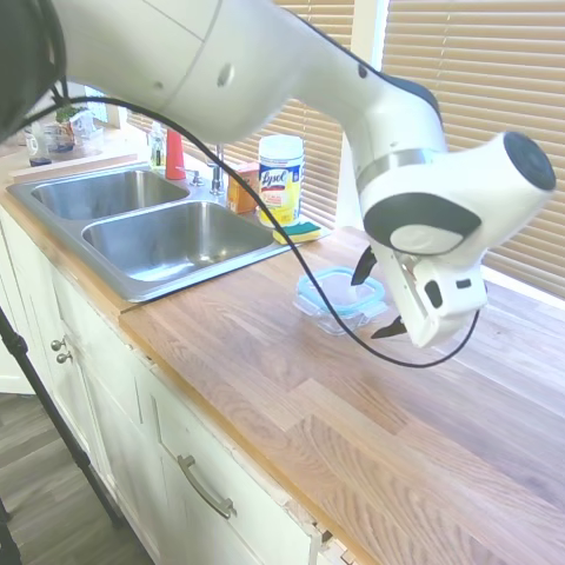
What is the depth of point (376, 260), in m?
0.658
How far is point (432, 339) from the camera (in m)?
0.552
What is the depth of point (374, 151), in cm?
45.3
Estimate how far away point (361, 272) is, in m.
0.696
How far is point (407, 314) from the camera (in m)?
0.595
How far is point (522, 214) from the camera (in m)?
0.426
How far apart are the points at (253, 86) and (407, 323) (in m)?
0.399
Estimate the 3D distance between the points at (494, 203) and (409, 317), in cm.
21.0
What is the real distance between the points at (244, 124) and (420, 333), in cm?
37.5
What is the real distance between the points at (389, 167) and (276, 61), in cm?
17.5
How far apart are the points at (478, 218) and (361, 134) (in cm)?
14.2
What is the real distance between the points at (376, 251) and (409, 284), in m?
0.077
